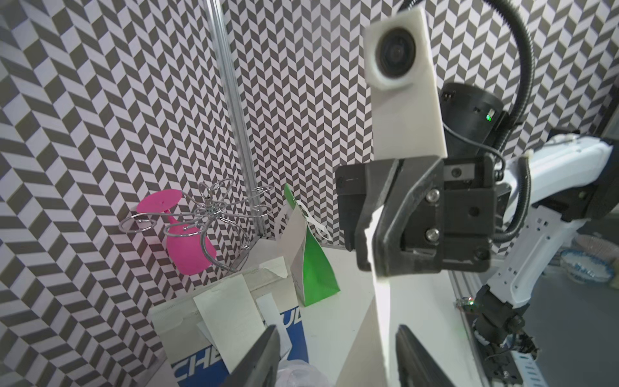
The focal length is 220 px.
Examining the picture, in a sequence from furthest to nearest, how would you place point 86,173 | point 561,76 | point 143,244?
point 561,76 → point 143,244 → point 86,173

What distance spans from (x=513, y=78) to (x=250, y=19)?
678 mm

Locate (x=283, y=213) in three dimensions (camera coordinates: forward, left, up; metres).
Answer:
(0.589, 0.122, -0.014)

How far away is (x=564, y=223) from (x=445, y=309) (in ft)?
1.14

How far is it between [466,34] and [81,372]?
39.21 inches

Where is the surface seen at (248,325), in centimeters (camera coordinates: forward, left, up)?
(34.1, 12.8, -17.4)

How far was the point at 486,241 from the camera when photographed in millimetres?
129

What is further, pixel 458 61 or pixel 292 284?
pixel 458 61

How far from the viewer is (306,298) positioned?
596mm

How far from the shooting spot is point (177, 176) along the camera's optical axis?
52.2cm

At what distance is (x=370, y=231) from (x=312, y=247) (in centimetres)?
46.7

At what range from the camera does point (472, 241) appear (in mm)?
131

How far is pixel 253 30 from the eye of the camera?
58.4cm

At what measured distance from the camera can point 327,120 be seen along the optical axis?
662mm

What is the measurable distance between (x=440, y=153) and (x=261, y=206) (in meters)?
0.80

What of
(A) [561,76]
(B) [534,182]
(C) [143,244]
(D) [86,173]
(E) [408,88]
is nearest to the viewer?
(E) [408,88]

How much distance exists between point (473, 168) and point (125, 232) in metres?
0.57

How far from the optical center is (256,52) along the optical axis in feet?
1.99

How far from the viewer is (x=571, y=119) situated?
539 mm

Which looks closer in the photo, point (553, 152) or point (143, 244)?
point (553, 152)

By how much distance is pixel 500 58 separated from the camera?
0.51 m

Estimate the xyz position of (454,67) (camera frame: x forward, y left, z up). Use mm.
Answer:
(538, -312, 330)

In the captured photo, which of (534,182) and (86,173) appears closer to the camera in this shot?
(534,182)
